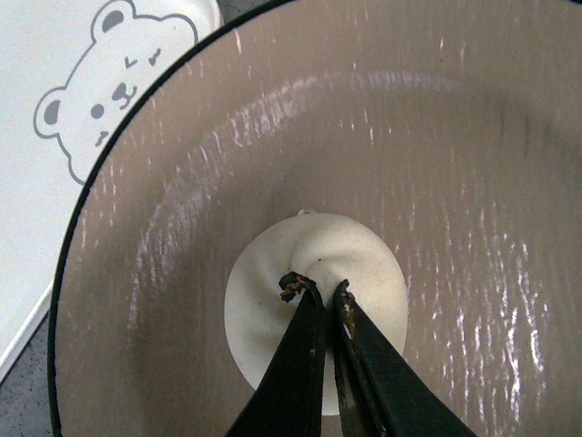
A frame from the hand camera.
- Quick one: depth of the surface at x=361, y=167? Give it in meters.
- about 0.147 m
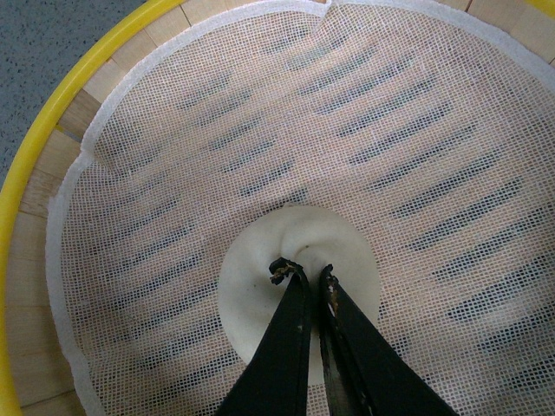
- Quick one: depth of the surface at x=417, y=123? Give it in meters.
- about 0.142 m
